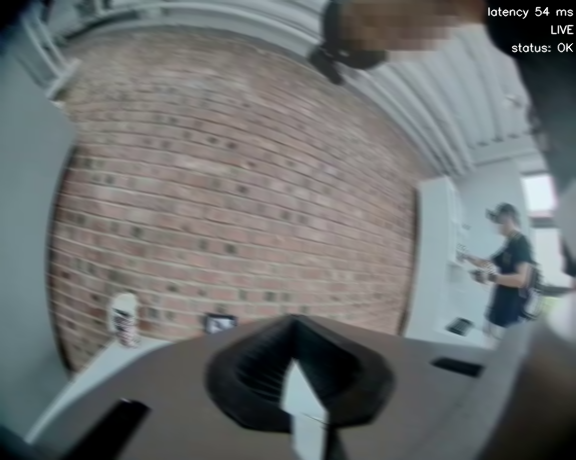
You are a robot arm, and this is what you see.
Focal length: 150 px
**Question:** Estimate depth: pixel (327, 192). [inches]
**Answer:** Its depth is about 29.0 inches.

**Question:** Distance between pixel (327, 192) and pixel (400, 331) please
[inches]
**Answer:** Looks like 50.3 inches.

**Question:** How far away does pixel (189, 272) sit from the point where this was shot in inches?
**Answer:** Somewhere near 19.4 inches.

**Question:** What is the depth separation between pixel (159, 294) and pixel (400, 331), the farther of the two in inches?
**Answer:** My estimate is 20.5 inches.

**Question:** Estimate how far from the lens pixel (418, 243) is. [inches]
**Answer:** About 38.9 inches from the camera.

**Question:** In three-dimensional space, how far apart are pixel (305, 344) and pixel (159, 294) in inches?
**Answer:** That's roughly 24.2 inches.

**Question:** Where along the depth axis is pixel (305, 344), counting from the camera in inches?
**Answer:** 3.4 inches or so.

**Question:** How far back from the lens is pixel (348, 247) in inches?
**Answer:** About 30.3 inches.

